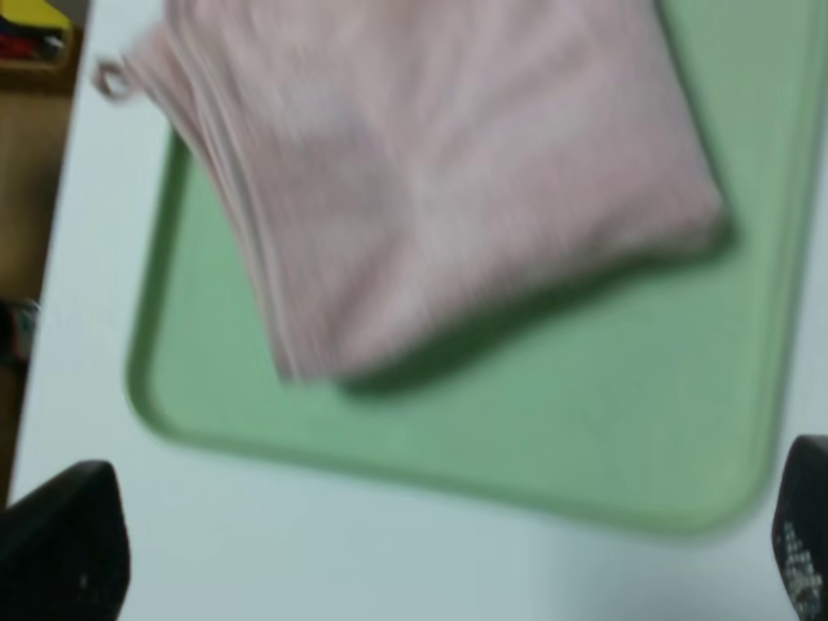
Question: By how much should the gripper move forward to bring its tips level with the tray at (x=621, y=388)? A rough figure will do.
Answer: 16 cm

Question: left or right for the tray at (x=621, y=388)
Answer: Right

